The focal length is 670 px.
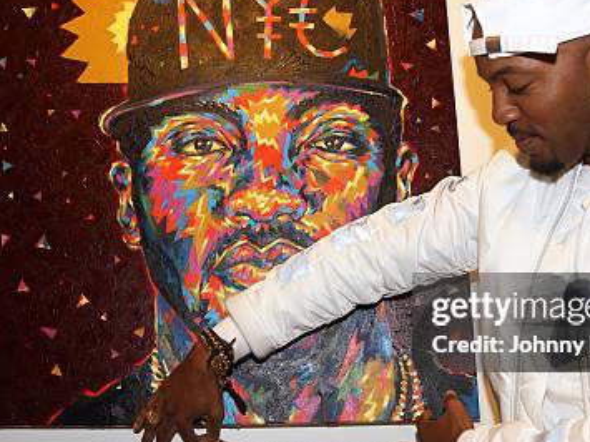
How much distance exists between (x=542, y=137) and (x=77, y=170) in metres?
0.93

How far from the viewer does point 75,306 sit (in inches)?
52.9

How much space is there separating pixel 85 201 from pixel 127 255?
0.48 feet

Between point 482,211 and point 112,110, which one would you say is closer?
point 482,211

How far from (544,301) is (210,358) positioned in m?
0.59

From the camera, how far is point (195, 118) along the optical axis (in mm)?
1415

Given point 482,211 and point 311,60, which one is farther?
point 311,60

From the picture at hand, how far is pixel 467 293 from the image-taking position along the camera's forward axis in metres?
1.33

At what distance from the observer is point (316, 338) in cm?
132

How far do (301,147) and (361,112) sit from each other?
147 mm

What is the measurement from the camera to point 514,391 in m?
1.05

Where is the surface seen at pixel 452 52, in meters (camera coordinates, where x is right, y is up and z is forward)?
(0.35, 0.37, 1.47)

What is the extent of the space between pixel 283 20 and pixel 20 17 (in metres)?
0.59

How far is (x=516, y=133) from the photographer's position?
1000 mm

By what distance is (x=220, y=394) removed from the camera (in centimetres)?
125

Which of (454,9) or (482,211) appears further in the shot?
(454,9)

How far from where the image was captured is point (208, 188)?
4.53 ft

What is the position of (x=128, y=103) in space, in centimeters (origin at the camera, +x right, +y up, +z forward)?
(-35, 25, 144)

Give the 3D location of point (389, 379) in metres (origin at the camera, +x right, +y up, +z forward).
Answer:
(0.18, -0.31, 1.29)

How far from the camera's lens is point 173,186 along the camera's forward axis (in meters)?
1.39

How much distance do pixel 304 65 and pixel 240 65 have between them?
139 millimetres
